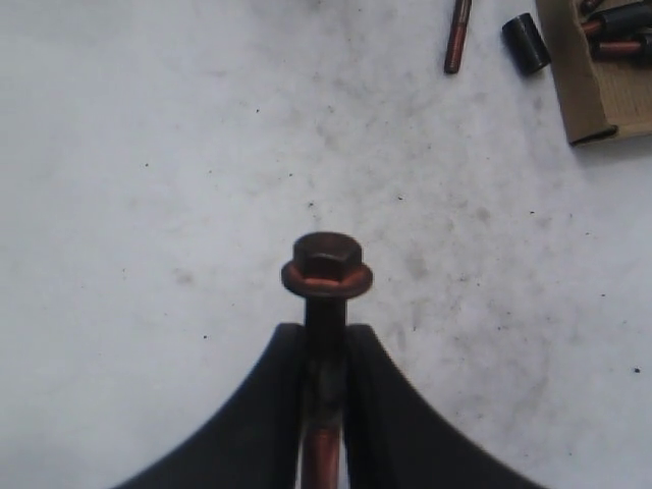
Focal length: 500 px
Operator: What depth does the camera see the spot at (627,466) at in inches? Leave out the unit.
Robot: 12.0
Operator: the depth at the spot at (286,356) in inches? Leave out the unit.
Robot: 3.8
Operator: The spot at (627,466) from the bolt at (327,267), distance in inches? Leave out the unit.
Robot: 12.1
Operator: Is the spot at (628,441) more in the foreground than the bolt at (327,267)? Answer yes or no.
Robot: No
